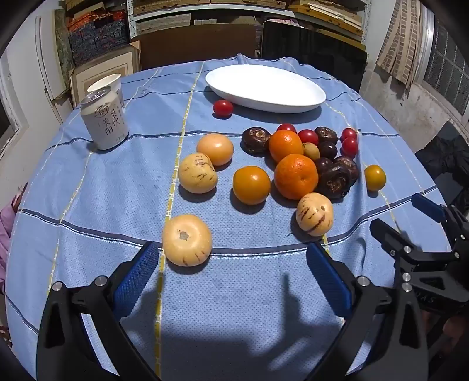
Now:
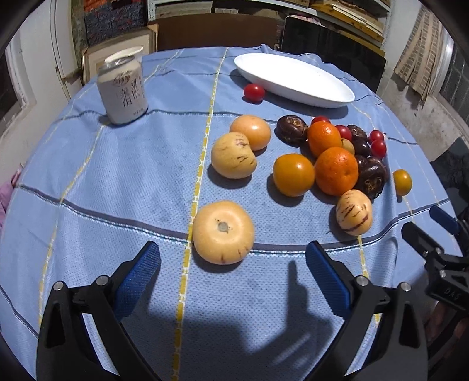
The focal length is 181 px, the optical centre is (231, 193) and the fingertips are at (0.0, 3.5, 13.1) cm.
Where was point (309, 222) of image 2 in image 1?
[269, 227]
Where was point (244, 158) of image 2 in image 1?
[203, 176]
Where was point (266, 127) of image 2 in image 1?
[229, 143]
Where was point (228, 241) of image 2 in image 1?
[187, 247]
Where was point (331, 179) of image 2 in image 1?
[289, 185]
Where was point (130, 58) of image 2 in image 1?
[108, 89]
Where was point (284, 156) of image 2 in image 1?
[241, 169]
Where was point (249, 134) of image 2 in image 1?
[212, 152]
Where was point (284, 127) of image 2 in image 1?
[247, 140]
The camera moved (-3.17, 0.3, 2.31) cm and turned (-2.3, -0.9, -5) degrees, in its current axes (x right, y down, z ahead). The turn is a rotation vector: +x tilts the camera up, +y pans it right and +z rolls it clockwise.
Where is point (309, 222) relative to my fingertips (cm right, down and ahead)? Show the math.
Same point in image 1: (269, 227)
Lens distortion: too large to triangulate
Depth by eye ≈ 14.8 cm
Right of the camera ≈ 6.9 cm
Down from the camera ≈ 2.6 cm
Offset = (right, down, depth) - fingertips = (6.9, 2.6, 14.8) - (0.0, 3.5, 13.1) = (6.9, -0.9, 1.7) cm
Is that point where the fingertips would close? no
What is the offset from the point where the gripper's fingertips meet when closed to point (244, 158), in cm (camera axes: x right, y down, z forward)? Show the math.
Same point in image 1: (203, 176)
Lens distortion: small
Corrected for the turn = (203, 176) rotated by (2.3, 0.9, 5) degrees = (208, 166)
Shift in x = 208 - 244 = -36 px
Pixels from centre = 208 - 231 = -23 px
Depth = (focal length · move right - pixels from centre · move ahead) / shift = (181 · (-3.17) - (-23) · 2.31) / (-36) = (-573.77 - (-53.13)) / (-36) = -520.64 / (-36) = 14.5 cm
Right of the camera = (x - centre x) · depth / focal length = (244 - 231) · 14.5 / 181 = 1.0 cm
Down from the camera = (y - centre y) · depth / focal length = (158 - 193) · 14.5 / 181 = -2.8 cm
Offset = (right, down, depth) - fingertips = (1.0, -2.8, 14.5) - (0.0, 3.5, 13.1) = (1.0, -6.3, 1.4) cm
Is that point where the fingertips would close? no
